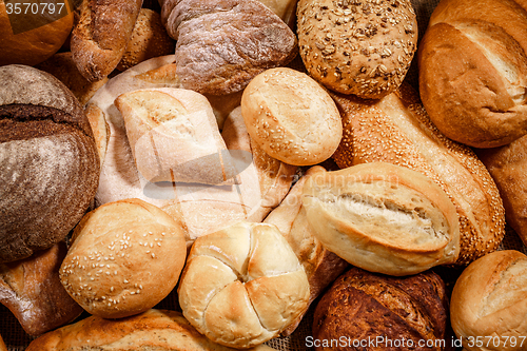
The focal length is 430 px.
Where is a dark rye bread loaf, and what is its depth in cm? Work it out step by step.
Pixel: (382, 312)
Opposite edges: (314, 317), (447, 307)
Apparent size = sqrt((447 - 314)**2 + (317 - 307)**2) = 133 px
Actual size ~ 9.7 cm
Distance = focal length * actual size / apparent size = 430 * 9.7 / 133 = 31.4 cm
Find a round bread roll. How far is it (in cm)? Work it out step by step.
Pixel: (383, 218)
Opposite edges: (303, 195), (459, 240)
Apparent size = sqrt((459 - 303)**2 + (240 - 195)**2) = 162 px
Actual size ~ 11.6 cm
Distance = focal length * actual size / apparent size = 430 * 11.6 / 162 = 30.8 cm
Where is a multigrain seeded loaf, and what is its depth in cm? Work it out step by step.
Pixel: (426, 156)
Opposite edges: (333, 95), (504, 232)
Apparent size = sqrt((504 - 333)**2 + (232 - 95)**2) = 219 px
Actual size ~ 18.0 cm
Distance = focal length * actual size / apparent size = 430 * 18.0 / 219 = 35.3 cm
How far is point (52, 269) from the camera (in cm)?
32.9
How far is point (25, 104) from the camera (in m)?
0.299
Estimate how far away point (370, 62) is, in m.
0.329
